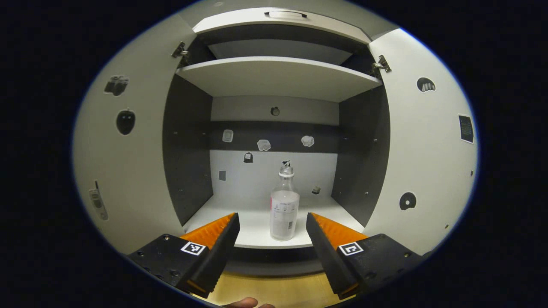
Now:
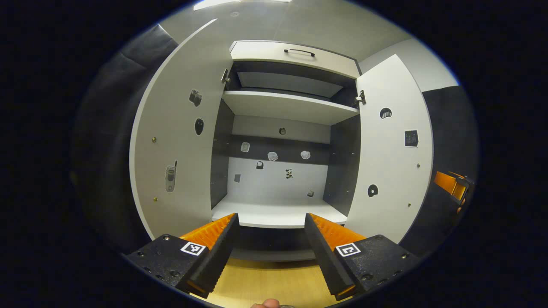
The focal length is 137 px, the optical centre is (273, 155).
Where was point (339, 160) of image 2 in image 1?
[353, 147]
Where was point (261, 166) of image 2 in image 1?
[250, 158]
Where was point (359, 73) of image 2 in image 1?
[370, 40]
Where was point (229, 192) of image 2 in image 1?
[214, 193]
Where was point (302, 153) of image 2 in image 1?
[303, 139]
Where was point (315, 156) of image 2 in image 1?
[320, 142]
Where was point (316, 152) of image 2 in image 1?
[321, 137]
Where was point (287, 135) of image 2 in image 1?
[282, 117]
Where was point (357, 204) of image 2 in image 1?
[383, 218]
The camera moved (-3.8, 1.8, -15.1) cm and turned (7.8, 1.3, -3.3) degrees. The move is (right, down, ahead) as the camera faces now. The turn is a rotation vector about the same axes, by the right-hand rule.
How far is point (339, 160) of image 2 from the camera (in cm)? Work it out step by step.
Same point in image 1: (353, 147)
Lens distortion: too large to triangulate
Depth ≈ 51.3 cm
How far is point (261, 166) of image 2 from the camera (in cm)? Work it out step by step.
Same point in image 1: (250, 158)
Lens distortion: small
With the camera's turn undone = (250, 158) rotated by (-7.8, -1.3, 3.3) degrees = (246, 175)
Parallax in x = 246 − 261 = -15 px
Pixels from centre = 246 − 273 = -27 px
Depth = (focal length × move right − pixels from centre × move ahead) ÷ parallax = (137 × (-3.8) − (-27) × (-15.1)) ÷ (-15) = (-520.6 − 407.7) ÷ (-15) = -928.3 ÷ (-15) = 61.9 cm
